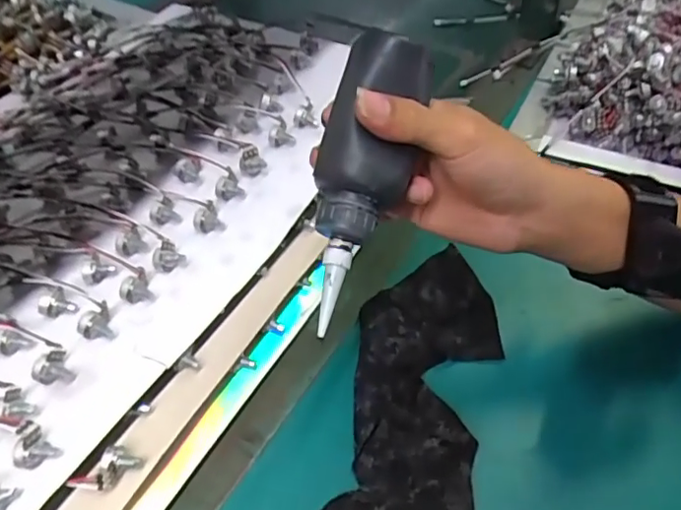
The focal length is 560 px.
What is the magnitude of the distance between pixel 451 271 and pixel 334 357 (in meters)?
0.109

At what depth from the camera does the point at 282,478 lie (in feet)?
1.135

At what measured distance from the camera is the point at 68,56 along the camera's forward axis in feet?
2.006

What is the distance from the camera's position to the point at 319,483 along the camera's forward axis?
34.2 cm

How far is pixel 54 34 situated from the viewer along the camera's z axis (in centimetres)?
61.7

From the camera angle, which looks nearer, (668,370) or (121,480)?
(121,480)

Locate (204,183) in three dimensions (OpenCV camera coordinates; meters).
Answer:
(-0.105, -0.055, 0.440)

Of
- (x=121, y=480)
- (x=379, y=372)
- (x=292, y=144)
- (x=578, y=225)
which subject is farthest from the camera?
(x=292, y=144)

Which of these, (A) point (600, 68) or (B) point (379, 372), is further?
(A) point (600, 68)

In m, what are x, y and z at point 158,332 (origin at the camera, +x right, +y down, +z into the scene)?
(-0.115, 0.049, 0.362)

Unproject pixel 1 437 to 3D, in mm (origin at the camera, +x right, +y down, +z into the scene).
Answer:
(-188, 102, 323)

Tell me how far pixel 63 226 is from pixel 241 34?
26.6 cm

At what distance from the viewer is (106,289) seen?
15.48 inches

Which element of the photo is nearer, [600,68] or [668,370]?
[668,370]

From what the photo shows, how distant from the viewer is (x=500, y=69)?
583mm

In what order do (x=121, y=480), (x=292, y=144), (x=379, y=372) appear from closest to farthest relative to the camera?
(x=121, y=480) → (x=379, y=372) → (x=292, y=144)

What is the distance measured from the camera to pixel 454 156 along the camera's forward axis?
267 millimetres

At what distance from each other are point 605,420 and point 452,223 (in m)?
0.188

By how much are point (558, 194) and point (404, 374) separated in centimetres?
15.7

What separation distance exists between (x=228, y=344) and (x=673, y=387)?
30.3 centimetres

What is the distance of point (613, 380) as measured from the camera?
0.384 m

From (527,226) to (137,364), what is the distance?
0.243 metres

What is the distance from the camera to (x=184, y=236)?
0.414m
